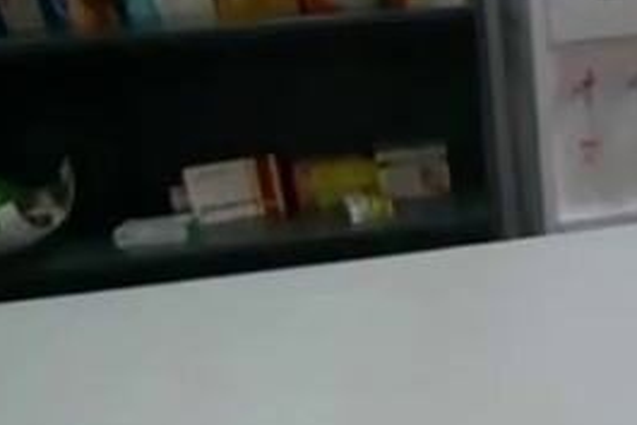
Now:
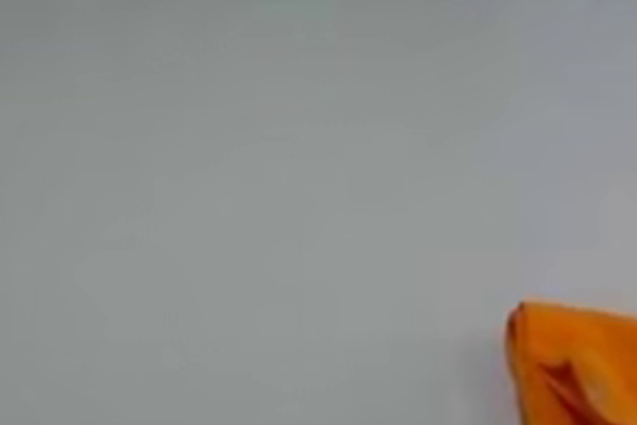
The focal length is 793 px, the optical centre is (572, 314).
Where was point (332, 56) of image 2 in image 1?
out of view
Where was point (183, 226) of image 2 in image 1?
out of view
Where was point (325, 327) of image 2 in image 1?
out of view
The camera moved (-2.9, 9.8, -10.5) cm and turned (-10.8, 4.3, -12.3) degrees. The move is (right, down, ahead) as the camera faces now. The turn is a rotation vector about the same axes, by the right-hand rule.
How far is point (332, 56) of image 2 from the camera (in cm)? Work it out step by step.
In image 1: out of view, so can't triangulate
Estimated depth ≈ 44.7 cm
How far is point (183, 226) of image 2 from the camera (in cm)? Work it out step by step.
In image 1: out of view, so can't triangulate
Estimated depth ≈ 30.5 cm
